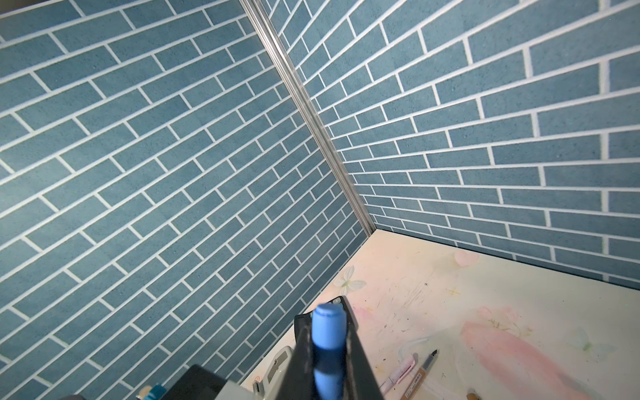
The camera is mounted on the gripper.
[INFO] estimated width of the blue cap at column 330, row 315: 1.3cm
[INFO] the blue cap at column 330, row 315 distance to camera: 8.0cm
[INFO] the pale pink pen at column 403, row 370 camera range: 42.1cm
